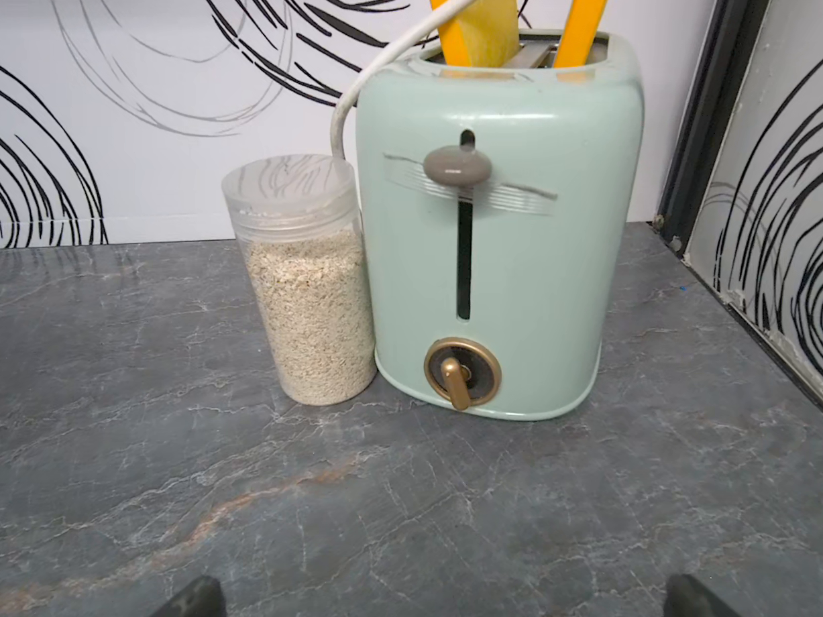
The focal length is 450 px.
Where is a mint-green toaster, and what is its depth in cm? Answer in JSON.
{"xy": [495, 155], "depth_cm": 16.7}
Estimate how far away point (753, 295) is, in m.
0.404
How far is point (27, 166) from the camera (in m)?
0.453
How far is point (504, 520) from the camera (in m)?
0.217
